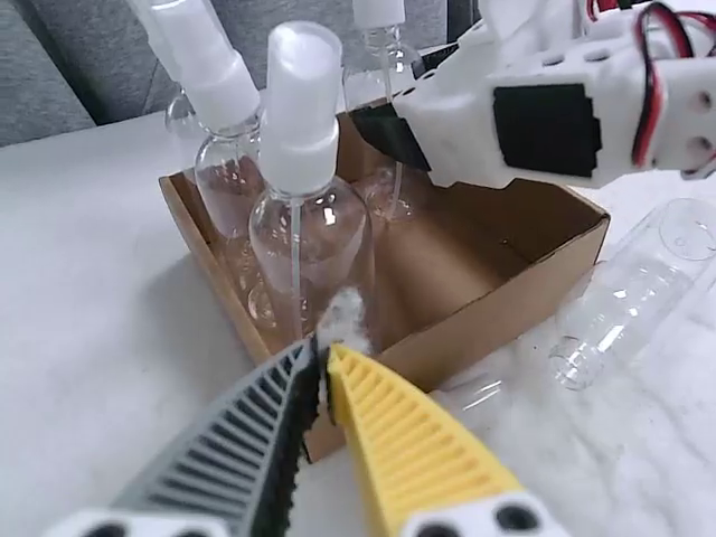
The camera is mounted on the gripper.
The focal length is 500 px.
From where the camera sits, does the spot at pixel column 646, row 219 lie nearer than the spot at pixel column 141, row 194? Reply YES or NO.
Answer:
YES
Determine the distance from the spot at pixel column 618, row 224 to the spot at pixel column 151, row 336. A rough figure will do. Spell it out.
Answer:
twenty-seven centimetres
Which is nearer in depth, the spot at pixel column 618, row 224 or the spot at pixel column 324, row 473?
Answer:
the spot at pixel column 324, row 473
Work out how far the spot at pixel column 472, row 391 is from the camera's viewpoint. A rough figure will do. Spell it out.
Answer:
twenty-three centimetres
